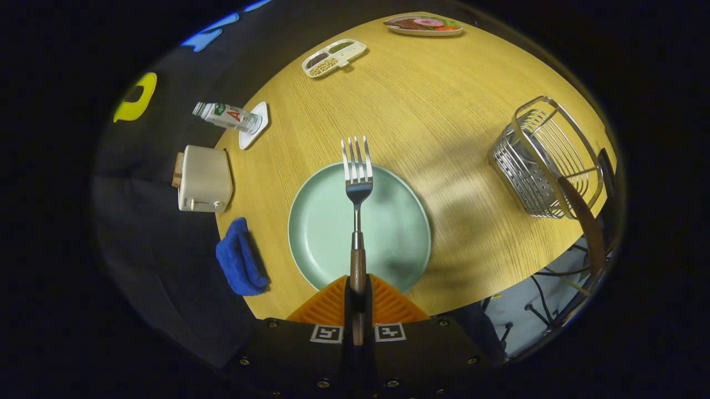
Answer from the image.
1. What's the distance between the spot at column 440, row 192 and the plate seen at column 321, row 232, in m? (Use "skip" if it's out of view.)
As the crow flies, the spot at column 440, row 192 to the plate seen at column 321, row 232 is 0.169 metres.
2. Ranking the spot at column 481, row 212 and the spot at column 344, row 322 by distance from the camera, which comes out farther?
Between the spot at column 481, row 212 and the spot at column 344, row 322, the greater distance from the camera belongs to the spot at column 481, row 212.
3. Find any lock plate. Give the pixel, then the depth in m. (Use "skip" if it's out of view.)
skip
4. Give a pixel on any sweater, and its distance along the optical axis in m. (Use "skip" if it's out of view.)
skip
